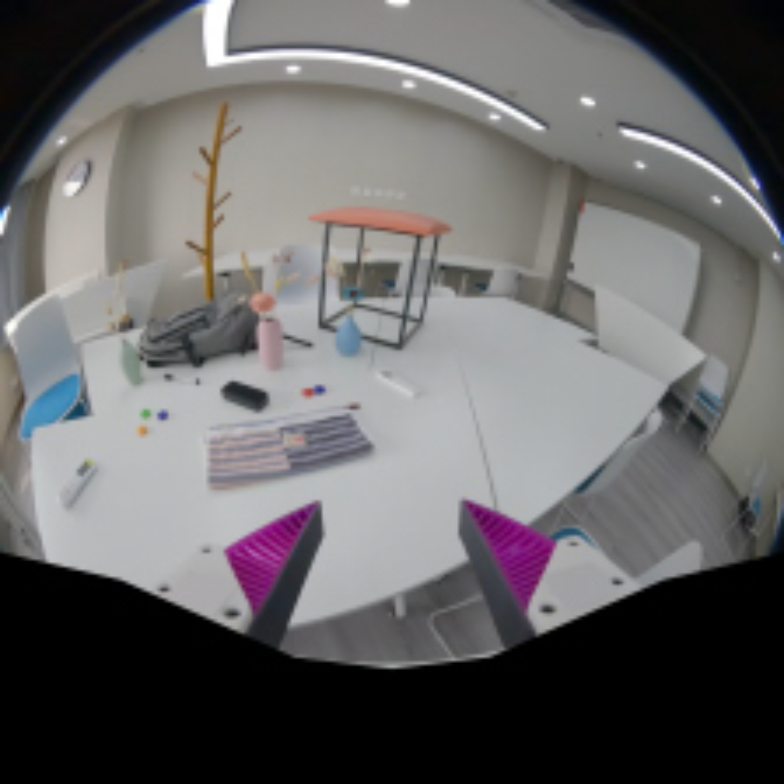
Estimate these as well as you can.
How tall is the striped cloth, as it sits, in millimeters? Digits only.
19
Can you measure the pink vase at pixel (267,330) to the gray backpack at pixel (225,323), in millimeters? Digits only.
195
